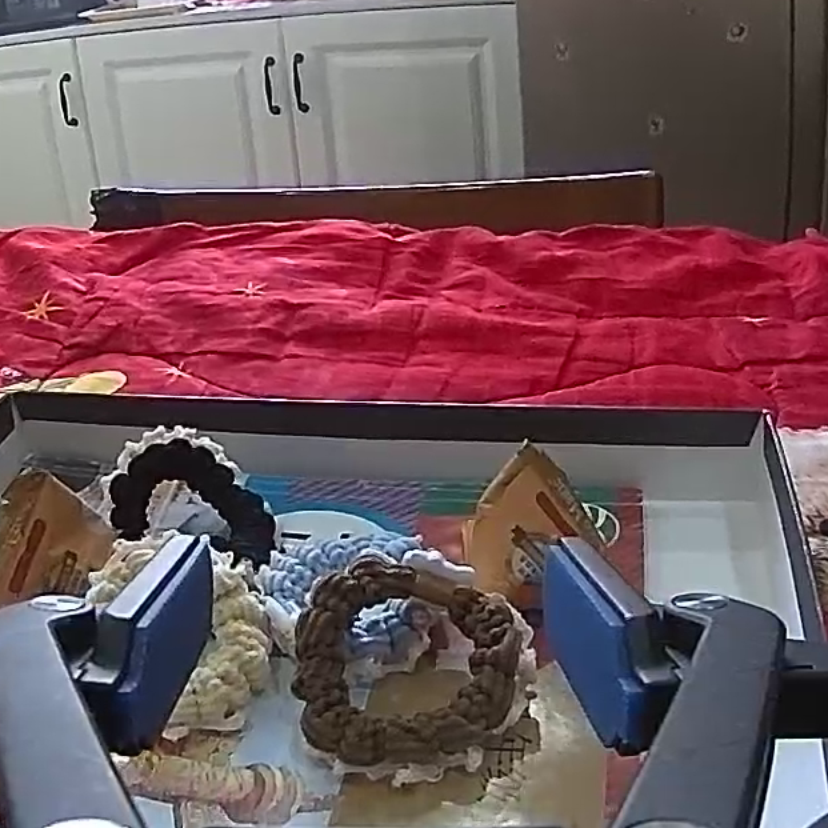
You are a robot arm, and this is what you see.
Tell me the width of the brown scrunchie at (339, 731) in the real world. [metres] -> 0.064 m.
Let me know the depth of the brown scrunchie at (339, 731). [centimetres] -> 25.8 cm.
